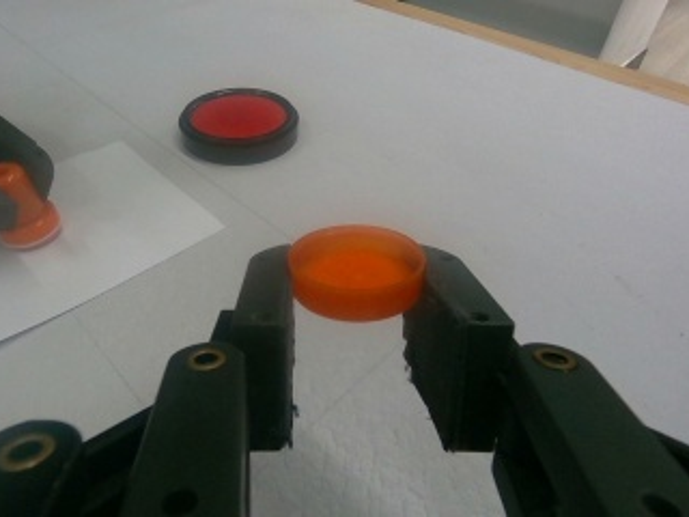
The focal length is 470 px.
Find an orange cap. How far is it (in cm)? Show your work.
Location: (35, 231)
Opposite edges: (10, 162), (35, 247)
Size in the image = √((35 − 10)² + (247 − 162)²) = 89 px
Real size ≈ 3.7 cm
Depth = focal length × real size ÷ size in the image = 470 × 3.7 ÷ 89 = 19.5 cm
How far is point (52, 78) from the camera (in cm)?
32.9
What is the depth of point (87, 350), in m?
0.169
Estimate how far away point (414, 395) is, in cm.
15.9
